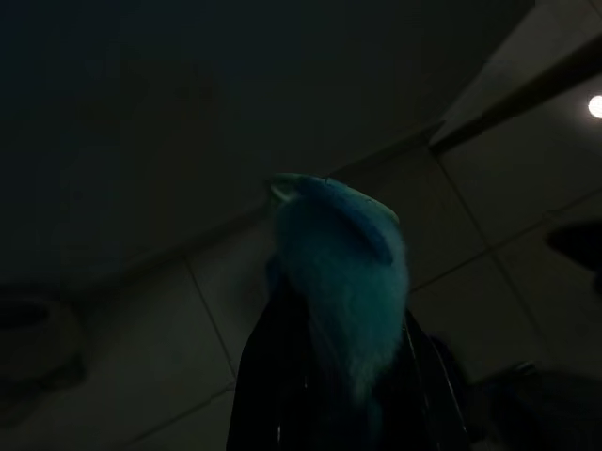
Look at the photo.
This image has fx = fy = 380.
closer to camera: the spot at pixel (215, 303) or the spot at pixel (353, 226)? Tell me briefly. The spot at pixel (353, 226) is closer to the camera.
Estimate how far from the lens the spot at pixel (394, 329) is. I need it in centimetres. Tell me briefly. About 7 cm from the camera.
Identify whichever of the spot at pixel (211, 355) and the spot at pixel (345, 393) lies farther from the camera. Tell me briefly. the spot at pixel (211, 355)
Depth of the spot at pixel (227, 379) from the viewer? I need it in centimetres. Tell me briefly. About 71 cm.
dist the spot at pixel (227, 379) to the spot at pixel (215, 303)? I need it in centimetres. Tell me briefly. About 14 cm apart.
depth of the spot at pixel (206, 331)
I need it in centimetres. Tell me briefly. 73 cm.
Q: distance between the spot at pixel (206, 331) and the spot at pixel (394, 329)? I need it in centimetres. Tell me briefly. Estimated: 72 cm.
